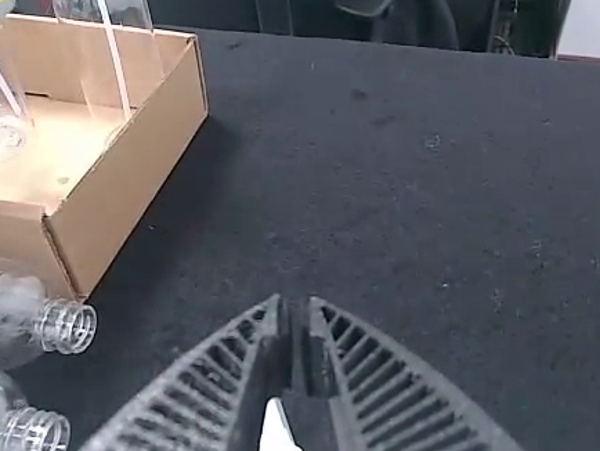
**Question:** distance camera the point at 508,179
**Answer:** 29.9 cm.

**Question:** Please determine how far apart the point at 4,65 and the point at 68,71 are.
**Answer:** 3.6 cm.

**Question:** Estimate the true distance between the point at 209,179 and the point at 339,133.
**Answer:** 7.4 cm.

**Question:** Tell me how far into the scene the point at 209,179 sits, measured from the camera.
**Answer:** 31.0 cm.

**Question:** Work out how far the point at 339,133 is from the camera's viewpoint.
**Answer:** 33.3 cm.

**Question:** Is the point at 571,227 in front of the point at 46,428, as seen from the camera? (yes/no)
**Answer:** No.

**Question:** How far away does the point at 68,71 sit from the point where this was shot?
**Answer:** 34.5 cm.

**Question:** Is the point at 4,65 in excess of 10 cm from the lens? (yes/no)
**Answer:** Yes.

